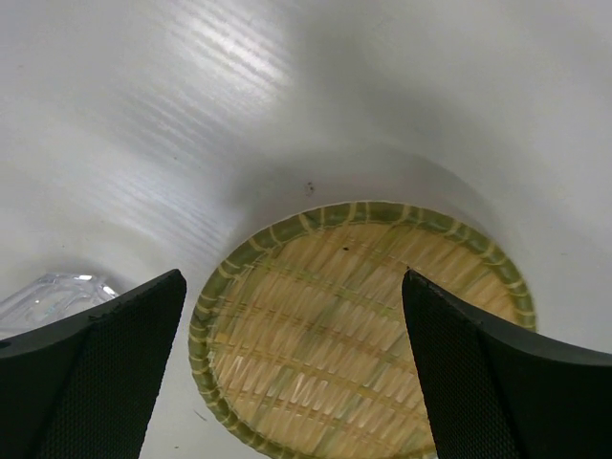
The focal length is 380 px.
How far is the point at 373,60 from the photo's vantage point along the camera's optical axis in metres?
0.155

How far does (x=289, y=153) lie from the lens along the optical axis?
0.563 feet

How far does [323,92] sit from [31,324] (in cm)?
20.8

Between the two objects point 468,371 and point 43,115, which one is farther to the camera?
point 43,115

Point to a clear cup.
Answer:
(48, 297)

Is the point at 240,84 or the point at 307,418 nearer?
the point at 240,84

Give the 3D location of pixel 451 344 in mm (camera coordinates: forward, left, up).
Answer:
(96, -37, -29)

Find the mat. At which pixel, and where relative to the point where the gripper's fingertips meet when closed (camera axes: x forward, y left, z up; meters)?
[354,326], offset (0.051, -0.032, -0.033)

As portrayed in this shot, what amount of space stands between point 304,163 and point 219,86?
0.049 m

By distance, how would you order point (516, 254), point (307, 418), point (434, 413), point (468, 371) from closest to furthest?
point (468, 371) < point (434, 413) < point (516, 254) < point (307, 418)

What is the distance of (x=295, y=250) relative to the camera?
0.570 feet

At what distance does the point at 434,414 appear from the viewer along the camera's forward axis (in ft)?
0.358

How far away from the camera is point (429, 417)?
11.3cm

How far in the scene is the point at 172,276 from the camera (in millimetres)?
136

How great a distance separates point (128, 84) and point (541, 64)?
17.5cm

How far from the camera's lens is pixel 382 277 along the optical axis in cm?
18.5

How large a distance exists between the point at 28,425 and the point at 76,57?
148 mm

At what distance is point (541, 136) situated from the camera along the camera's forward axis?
0.167m

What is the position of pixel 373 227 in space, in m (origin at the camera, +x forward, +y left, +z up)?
(0.167, -0.030, 0.003)
